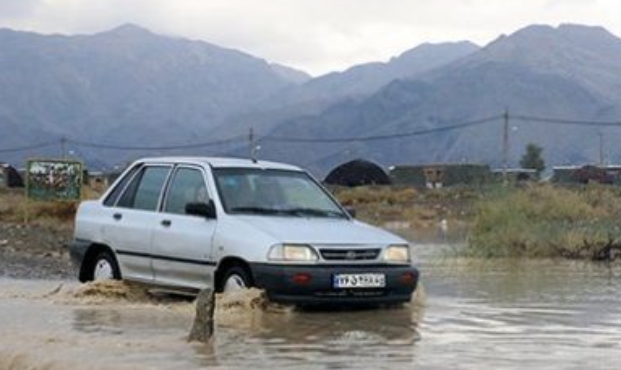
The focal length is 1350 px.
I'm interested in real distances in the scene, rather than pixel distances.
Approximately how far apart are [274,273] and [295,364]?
281 cm

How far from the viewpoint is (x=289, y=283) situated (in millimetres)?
11344

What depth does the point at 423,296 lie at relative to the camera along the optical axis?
14.0m

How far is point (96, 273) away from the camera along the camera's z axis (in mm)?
13657

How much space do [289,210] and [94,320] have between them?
87.5 inches

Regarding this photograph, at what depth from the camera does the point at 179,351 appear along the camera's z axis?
902 centimetres

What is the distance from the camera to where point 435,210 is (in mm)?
48292

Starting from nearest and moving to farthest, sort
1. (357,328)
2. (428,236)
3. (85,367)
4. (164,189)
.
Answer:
(85,367) → (357,328) → (164,189) → (428,236)

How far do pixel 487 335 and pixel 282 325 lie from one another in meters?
1.66

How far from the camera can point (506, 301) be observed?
14.0m

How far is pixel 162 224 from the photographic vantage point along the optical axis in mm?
12743

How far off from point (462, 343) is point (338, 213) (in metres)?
3.24

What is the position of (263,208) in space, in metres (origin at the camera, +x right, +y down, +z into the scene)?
(-0.43, 0.22, 12.44)

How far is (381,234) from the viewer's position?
1219cm

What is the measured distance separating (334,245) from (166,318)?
1.57 m

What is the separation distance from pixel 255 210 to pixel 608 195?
3901 cm

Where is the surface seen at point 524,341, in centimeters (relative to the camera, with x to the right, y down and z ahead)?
(159, 116, 997)

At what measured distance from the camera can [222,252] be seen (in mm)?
11872

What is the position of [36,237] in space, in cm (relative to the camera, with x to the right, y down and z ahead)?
(-578, 111, 2852)

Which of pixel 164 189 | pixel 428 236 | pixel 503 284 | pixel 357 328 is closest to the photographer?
pixel 357 328

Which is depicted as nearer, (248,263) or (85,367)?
(85,367)

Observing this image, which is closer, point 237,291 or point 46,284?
point 237,291

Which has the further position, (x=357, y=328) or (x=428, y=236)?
(x=428, y=236)
